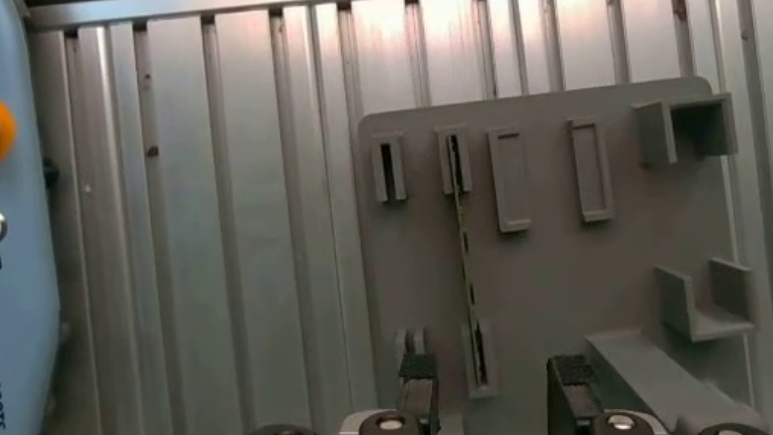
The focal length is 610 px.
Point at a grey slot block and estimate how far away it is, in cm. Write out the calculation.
Pixel: (687, 128)
Edges: (640, 137), (732, 122)
Span in pixels = √((732 − 640)² + (137 − 122)²) = 93 px
Actual span ≈ 4.8 cm
Depth = focal length × actual span ÷ span in pixels = 610 × 4.8 ÷ 93 = 31.5 cm
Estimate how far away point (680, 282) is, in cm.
31.4
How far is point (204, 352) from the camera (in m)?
0.34
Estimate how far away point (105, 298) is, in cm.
34.4
